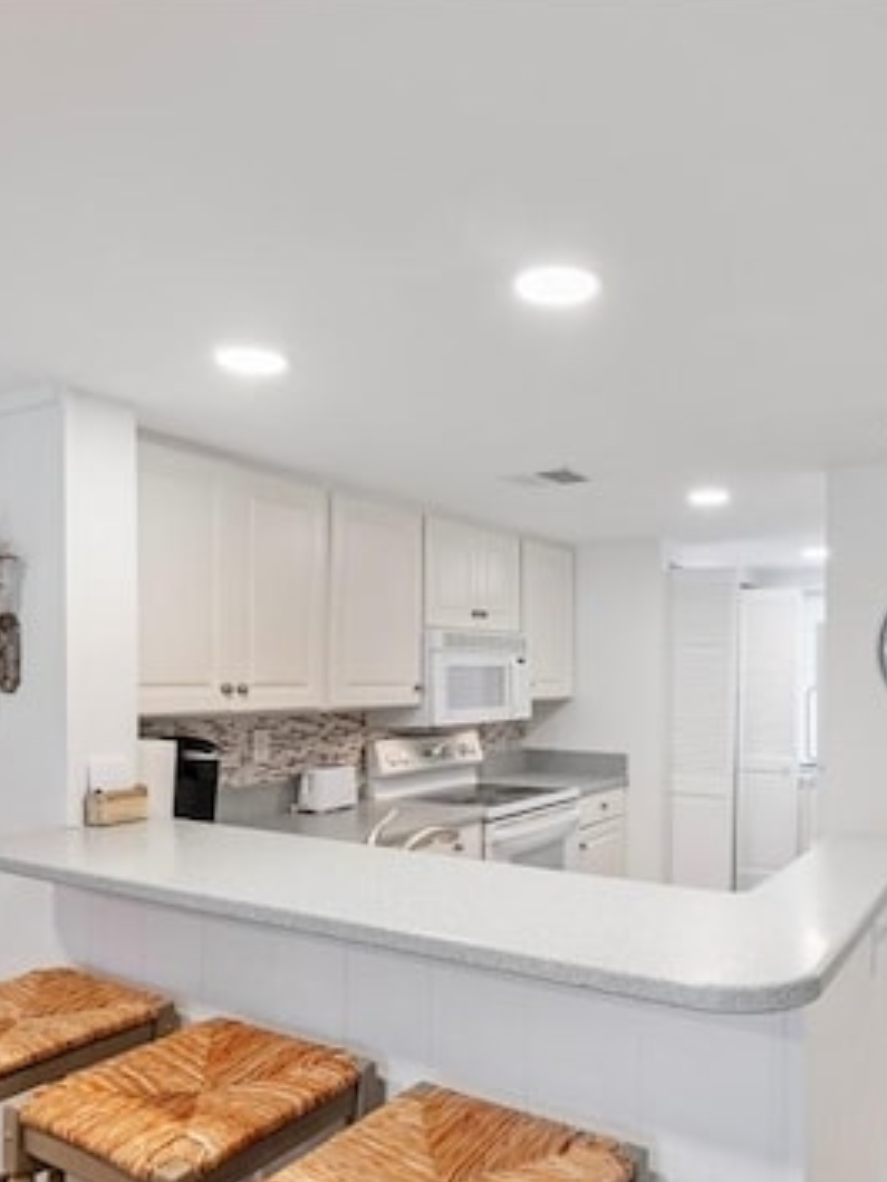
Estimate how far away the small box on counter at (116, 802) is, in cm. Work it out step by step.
Opposite edges: (82, 810), (149, 802)
Physical span ≈ 17.0 cm
Span in the image = sqrt((149 - 82)^2 + (810 - 802)^2) = 67 px
Focal length ≈ 900 px
Distance from the camera = focal length * physical span / span in the image = 900 * 17.0 / 67 = 228.4 cm
